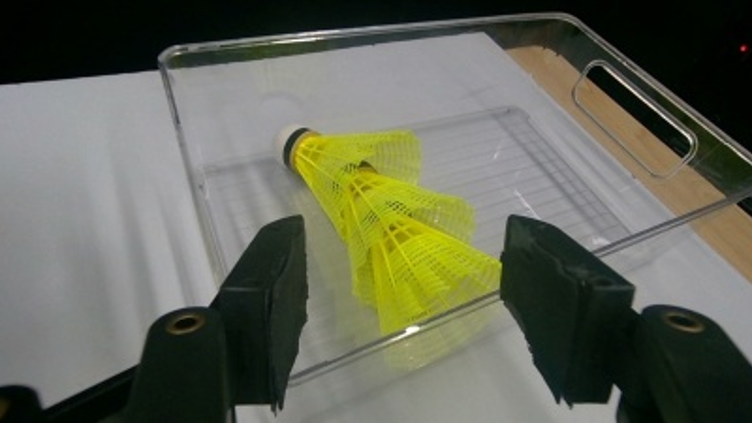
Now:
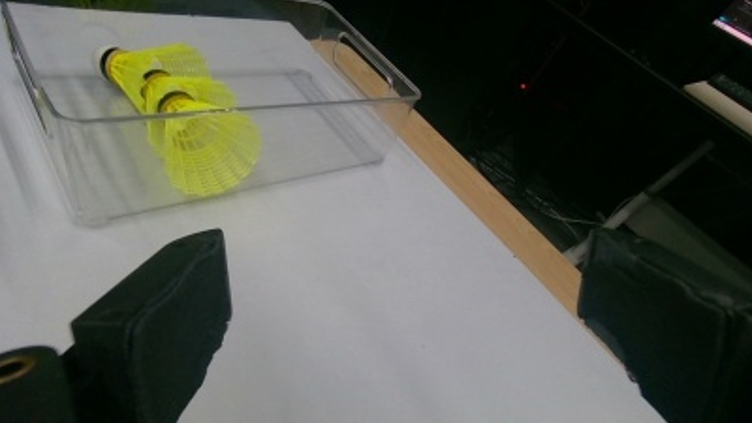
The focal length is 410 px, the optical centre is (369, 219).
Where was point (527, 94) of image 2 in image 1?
[749, 57]
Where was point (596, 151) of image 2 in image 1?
out of view
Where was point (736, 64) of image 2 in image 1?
out of view
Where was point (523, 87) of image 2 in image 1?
[743, 50]
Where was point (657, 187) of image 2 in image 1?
out of view
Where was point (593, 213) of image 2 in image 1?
out of view
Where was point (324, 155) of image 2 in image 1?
hidden
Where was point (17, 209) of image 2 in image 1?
hidden
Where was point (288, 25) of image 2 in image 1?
[506, 52]
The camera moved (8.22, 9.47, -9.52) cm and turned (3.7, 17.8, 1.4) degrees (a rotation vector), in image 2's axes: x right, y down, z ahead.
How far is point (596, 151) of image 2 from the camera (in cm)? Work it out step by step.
Match in image 1: out of view, so can't triangulate
Estimated depth ~ 141.3 cm
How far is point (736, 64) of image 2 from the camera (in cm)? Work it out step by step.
Match in image 1: out of view, so can't triangulate
Estimated depth ~ 114.0 cm
